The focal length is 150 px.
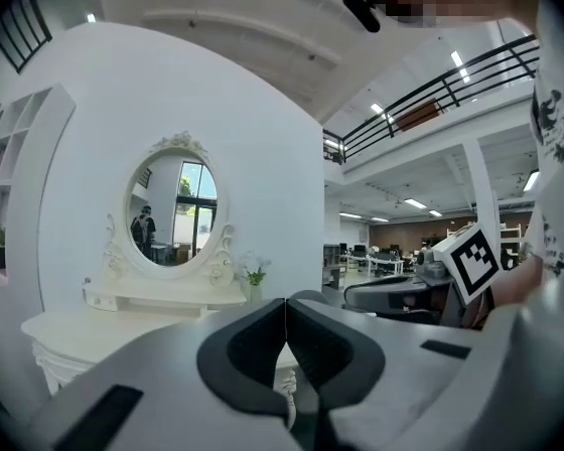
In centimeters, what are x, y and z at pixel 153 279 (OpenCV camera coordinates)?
(-58.6, 24.5, 55.8)

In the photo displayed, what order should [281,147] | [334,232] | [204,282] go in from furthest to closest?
1. [334,232]
2. [281,147]
3. [204,282]

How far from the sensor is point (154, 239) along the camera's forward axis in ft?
2.03

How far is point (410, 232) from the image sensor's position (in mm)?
4452

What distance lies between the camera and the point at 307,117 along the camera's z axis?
1.06m

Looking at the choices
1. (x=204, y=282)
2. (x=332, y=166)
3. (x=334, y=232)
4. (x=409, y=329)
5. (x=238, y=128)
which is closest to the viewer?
(x=409, y=329)

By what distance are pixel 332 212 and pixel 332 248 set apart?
3.594 feet

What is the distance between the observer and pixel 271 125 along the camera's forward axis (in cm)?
89.4

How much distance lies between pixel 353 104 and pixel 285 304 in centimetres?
492.8

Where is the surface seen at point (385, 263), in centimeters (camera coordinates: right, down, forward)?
(368.3, 136.0, 472.9)

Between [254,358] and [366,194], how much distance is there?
4578mm

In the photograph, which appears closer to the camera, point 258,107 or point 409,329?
point 409,329

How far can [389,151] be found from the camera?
2246 mm

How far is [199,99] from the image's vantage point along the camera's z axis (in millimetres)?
689

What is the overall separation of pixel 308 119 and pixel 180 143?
0.94m

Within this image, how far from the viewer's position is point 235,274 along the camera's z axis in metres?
0.71

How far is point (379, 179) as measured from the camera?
9.522ft

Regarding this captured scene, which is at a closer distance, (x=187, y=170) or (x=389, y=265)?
(x=187, y=170)

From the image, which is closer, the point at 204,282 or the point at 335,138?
the point at 204,282

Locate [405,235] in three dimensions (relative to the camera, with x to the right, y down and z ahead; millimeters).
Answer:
(4423, 348, 4555)

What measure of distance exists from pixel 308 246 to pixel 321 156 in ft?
2.23

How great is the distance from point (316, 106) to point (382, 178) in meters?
2.69

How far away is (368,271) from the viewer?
515.9cm
